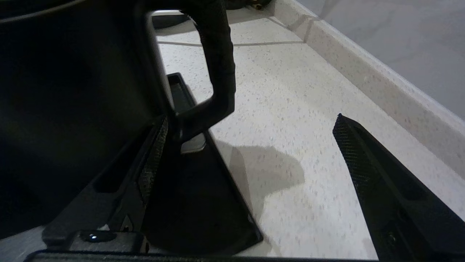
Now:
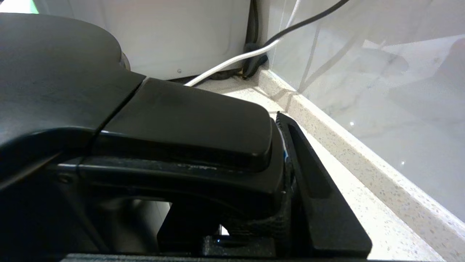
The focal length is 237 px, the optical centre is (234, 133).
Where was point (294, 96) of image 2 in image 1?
[315, 23]
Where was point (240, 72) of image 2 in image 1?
[254, 0]
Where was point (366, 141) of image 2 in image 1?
[395, 65]
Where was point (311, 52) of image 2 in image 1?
out of view
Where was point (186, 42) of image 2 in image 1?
out of view
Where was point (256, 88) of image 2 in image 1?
[272, 18]
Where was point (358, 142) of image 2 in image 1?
[385, 68]
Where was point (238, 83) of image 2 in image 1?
[252, 13]
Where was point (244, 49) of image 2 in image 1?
out of view
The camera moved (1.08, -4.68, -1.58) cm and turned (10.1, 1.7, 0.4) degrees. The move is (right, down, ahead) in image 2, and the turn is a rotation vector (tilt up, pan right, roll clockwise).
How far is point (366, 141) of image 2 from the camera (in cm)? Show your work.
Match in image 1: (395, 65)
Lens distortion: small
Without the rotation = (395, 65) rotated by (-10.1, -1.7, -0.4) degrees = (379, 108)
Disparity in y = 108 - 141 = -33 px
Pixels from centre = 108 - 133 = -25 px
Depth = (focal length * move down - pixels from centre * move ahead) / disparity = (237 * (-4.68) - (-25) * (-1.58)) / (-33) = (-1109.16 - 39.5) / (-33) = -1148.66 / (-33) = 34.8 cm
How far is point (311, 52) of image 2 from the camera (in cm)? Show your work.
Match in image 1: out of view, so can't triangulate
Depth by eye ≈ 40.5 cm
